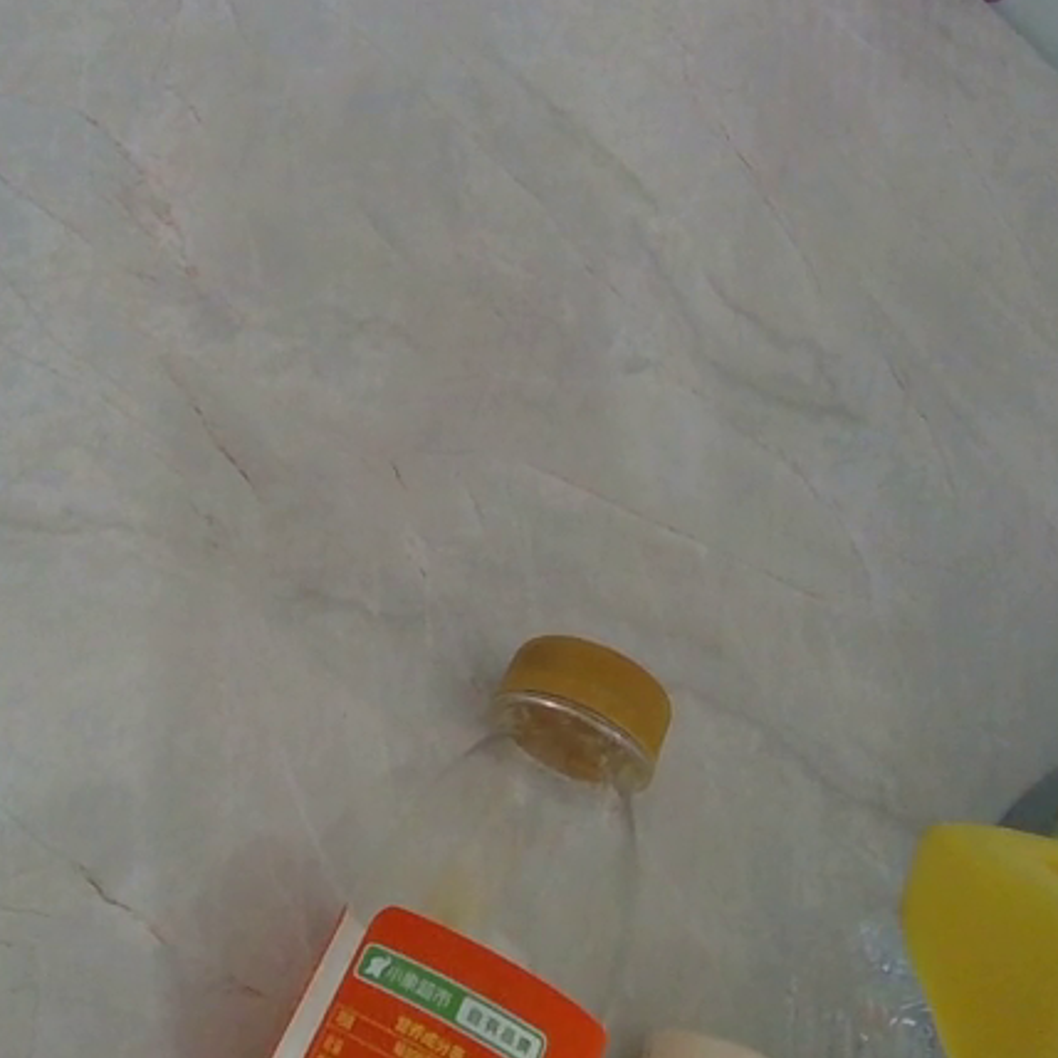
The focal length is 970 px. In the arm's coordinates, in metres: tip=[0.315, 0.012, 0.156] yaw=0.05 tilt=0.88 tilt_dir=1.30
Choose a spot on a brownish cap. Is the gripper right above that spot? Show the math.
Brownish cap: pixel (579, 671)
Going straight down, the gripper lands at: (191, 881)
Gap right in the image ≈ 0.076 m
Gap up in the image ≈ 0.043 m
Image right, in the arm's axes = (cos(yaw), sin(yaw)) = (cos(0.05), sin(0.05)) = (0.999, 0.050)
Image up, in the arm's axes = (-sin(yaw), cos(yaw)) = (-0.050, 0.999)
Move = gap right · image right + gap up · image up = 0.076 · (0.999, 0.050) + 0.043 · (-0.050, 0.999) = (0.074, 0.047) m
New position = tip + move = (0.315, 0.012) + (0.074, 0.047) = (0.389, 0.059) m
Length of the move = √(0.074² + 0.047²) = 0.088 m
Lined up (within 0.02 m)? 0.088 ≥ 0.02, so no
